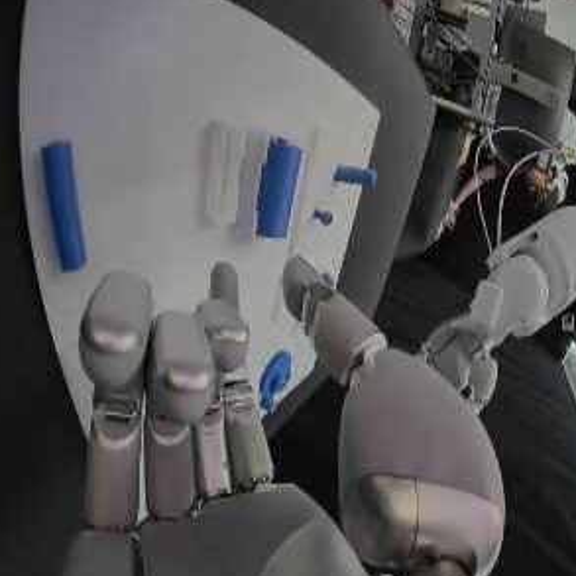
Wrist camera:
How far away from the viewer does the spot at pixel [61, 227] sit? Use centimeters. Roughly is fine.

The spot at pixel [61, 227] sits about 9 cm away.

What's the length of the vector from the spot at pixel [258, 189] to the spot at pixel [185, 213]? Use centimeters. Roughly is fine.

They're about 7 cm apart.

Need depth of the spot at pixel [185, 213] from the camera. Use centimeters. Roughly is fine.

It's 16 cm away.

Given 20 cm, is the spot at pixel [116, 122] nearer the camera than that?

Yes.

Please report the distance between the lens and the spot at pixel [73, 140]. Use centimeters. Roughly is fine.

9 cm from the camera.

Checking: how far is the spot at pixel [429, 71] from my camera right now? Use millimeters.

About 1022 mm.

